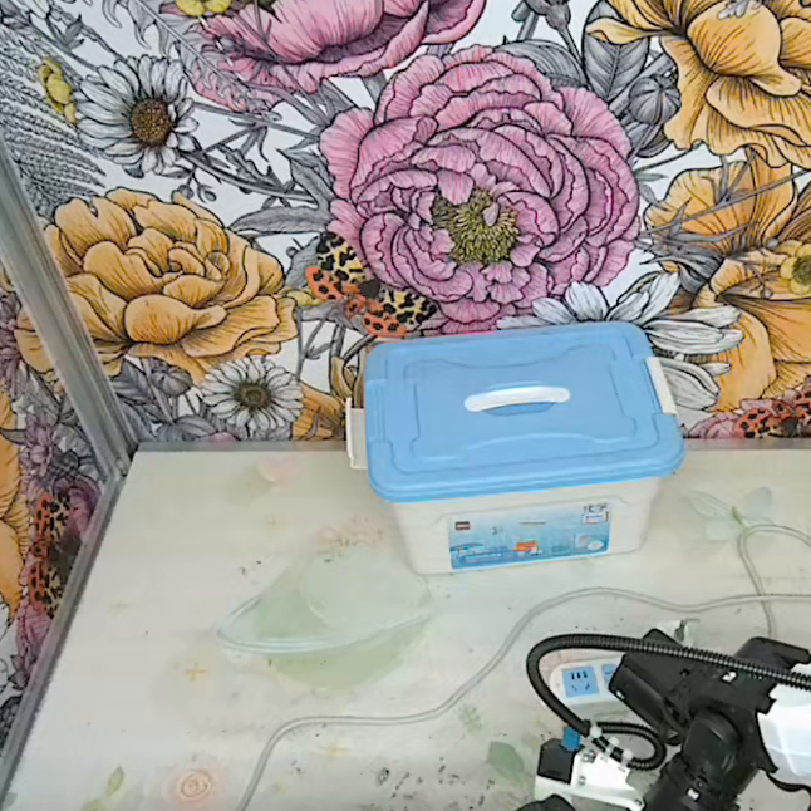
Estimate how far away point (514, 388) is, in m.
1.04
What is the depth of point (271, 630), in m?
1.06
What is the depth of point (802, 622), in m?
1.07
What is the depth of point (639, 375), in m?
1.07
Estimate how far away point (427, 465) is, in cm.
97.4
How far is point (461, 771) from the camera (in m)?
0.95
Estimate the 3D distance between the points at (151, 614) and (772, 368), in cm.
79.9
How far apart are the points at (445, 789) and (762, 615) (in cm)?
40.2
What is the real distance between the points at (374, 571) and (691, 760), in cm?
52.2
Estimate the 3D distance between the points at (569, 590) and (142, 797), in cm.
49.2
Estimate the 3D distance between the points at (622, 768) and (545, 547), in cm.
38.0
